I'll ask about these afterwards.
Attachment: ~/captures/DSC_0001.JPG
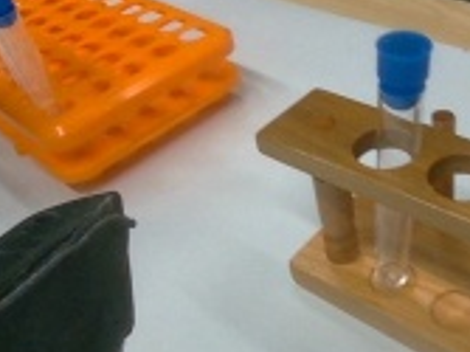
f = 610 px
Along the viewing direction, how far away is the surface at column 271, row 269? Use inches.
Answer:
11
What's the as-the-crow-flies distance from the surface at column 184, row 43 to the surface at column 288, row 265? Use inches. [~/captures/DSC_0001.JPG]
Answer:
6
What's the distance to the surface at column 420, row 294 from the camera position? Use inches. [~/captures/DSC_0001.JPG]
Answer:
9
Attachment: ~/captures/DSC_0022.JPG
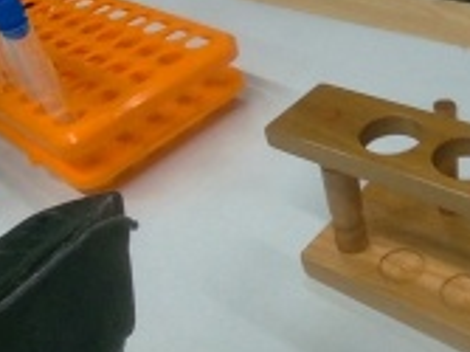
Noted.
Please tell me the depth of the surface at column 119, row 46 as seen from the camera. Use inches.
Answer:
16
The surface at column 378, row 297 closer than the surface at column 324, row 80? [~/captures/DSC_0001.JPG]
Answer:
yes
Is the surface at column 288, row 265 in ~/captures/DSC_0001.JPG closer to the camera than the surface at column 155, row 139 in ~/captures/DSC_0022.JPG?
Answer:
yes
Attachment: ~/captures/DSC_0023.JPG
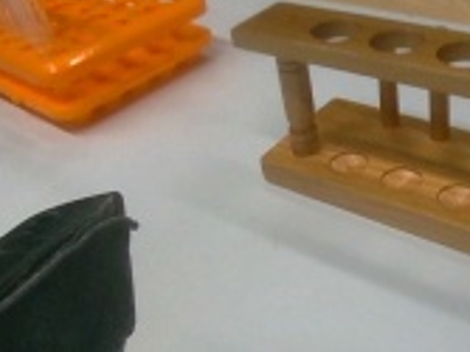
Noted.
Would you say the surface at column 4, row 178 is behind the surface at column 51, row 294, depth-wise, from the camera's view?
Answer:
yes
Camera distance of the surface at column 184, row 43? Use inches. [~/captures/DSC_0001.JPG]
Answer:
15
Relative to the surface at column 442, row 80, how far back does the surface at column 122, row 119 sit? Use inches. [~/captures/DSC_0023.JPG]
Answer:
8
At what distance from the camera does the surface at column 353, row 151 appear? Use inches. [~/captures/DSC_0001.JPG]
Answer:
8
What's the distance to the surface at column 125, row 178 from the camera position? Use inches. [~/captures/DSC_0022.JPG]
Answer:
15
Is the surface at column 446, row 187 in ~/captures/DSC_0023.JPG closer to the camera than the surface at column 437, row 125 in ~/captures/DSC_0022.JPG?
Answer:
no
